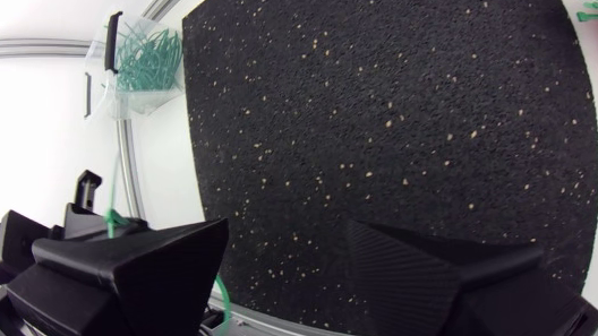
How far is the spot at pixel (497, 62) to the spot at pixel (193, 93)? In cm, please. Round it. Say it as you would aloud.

Forty-six centimetres

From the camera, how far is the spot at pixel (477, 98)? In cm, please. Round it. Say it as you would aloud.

Twenty centimetres

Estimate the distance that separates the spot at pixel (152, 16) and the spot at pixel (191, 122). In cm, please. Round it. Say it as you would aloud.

Thirty-four centimetres

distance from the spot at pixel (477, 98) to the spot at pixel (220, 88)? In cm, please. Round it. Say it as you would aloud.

Thirty-six centimetres

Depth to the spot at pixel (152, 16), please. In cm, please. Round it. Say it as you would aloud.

Forty-eight centimetres

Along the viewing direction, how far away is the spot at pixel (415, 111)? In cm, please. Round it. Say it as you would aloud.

Twenty-four centimetres

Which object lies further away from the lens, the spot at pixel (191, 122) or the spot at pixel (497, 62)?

The spot at pixel (191, 122)

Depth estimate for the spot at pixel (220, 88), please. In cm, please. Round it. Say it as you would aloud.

Thirty-eight centimetres

